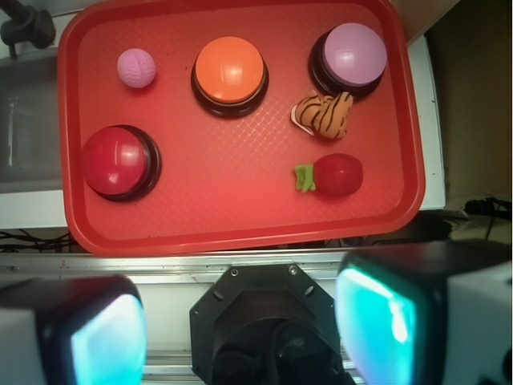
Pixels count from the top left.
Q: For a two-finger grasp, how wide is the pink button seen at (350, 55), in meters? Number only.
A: 0.072
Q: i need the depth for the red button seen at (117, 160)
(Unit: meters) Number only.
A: 0.266
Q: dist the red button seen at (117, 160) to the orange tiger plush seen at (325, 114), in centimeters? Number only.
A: 21.9
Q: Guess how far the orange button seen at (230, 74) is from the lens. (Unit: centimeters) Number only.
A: 27.0
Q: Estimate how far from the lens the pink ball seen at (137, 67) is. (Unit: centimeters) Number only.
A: 27.2
